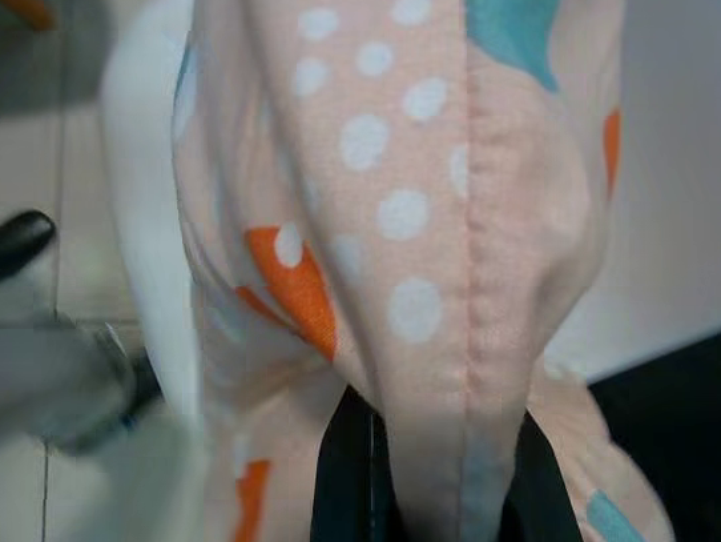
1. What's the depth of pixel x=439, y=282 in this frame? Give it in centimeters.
6.3
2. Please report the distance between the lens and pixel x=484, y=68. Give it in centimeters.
6.7
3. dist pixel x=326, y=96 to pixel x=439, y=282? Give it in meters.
0.030
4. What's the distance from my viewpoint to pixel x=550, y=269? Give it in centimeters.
6.5
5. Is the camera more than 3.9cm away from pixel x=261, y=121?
yes
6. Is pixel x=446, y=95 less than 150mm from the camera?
yes
